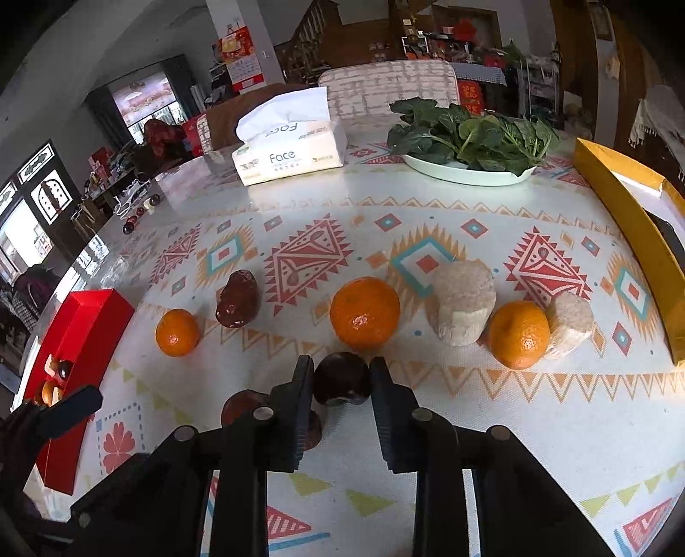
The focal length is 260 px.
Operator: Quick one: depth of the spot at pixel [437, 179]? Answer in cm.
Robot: 23.2 centimetres
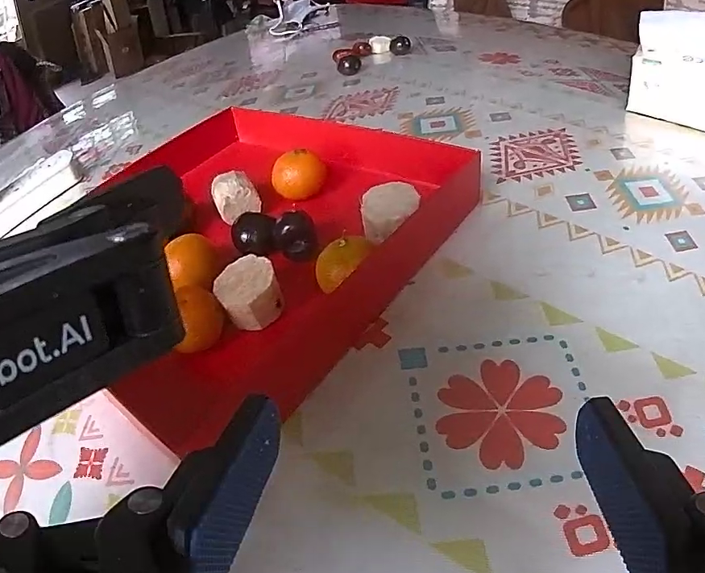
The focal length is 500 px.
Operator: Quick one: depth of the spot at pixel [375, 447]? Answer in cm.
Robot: 18.6 centimetres
